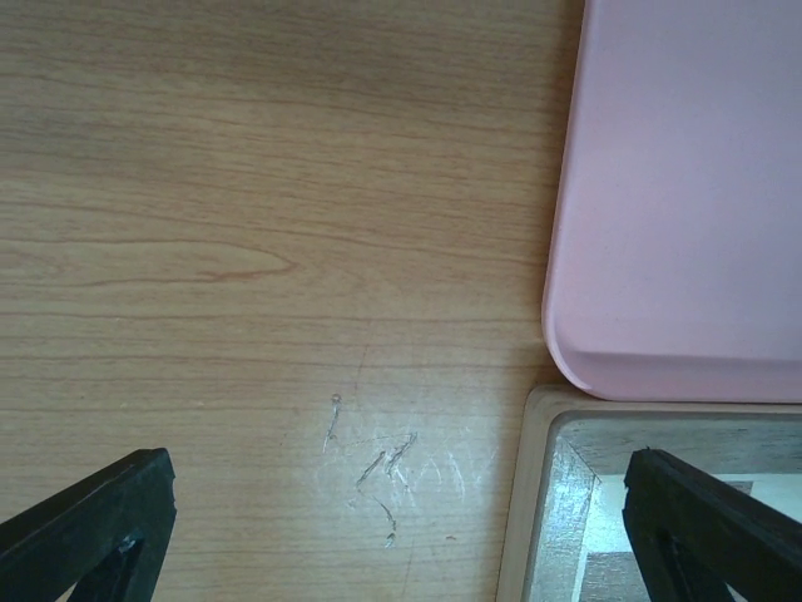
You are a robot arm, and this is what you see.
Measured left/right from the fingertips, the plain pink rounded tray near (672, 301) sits 10 centimeters right.
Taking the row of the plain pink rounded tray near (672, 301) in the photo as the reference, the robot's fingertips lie below it.
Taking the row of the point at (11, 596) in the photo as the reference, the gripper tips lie above it.
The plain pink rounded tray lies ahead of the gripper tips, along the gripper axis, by 10 centimeters.
